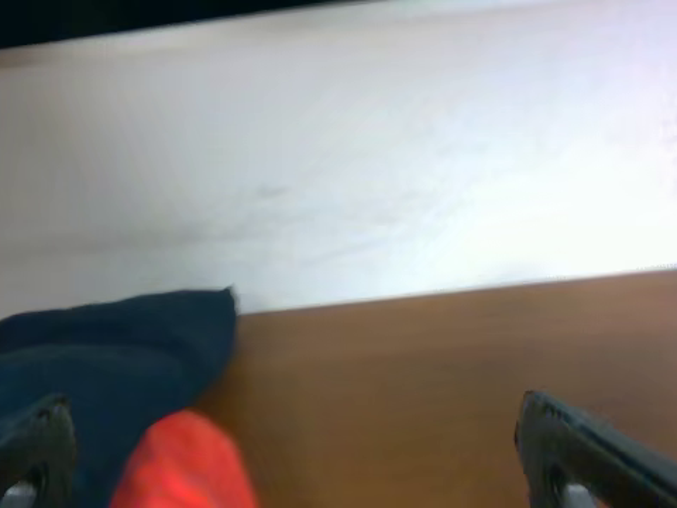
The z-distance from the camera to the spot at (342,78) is 0.56 m.
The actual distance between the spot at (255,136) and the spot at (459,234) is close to 0.30 m.
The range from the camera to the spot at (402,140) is 0.59 m.
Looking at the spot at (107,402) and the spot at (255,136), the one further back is the spot at (255,136).
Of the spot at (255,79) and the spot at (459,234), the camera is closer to the spot at (255,79).
